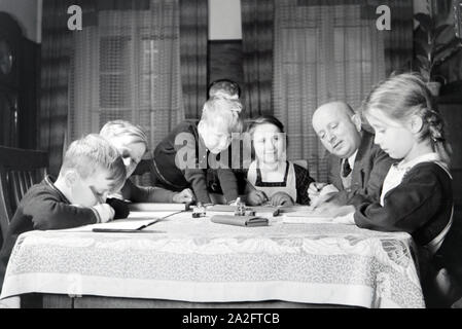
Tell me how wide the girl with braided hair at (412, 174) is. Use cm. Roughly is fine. 36 cm or so.
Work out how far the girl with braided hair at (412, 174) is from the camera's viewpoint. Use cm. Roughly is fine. About 186 cm.
